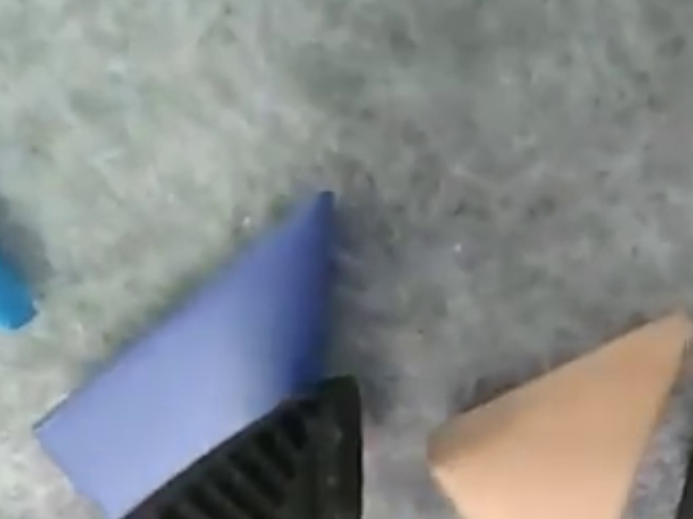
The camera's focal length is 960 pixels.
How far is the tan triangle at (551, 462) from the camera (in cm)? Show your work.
Real span ≈ 2.3 cm
Endpoints: (447, 421), (629, 493)
Apparent span = √((629 - 447)² + (493 - 421)²) = 196 px
Distance from the camera = focal length × real span / apparent span = 960 × 2.3 / 196 = 11.3 cm
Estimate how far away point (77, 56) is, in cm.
11.7
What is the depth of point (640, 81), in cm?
10.9
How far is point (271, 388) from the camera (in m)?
0.116
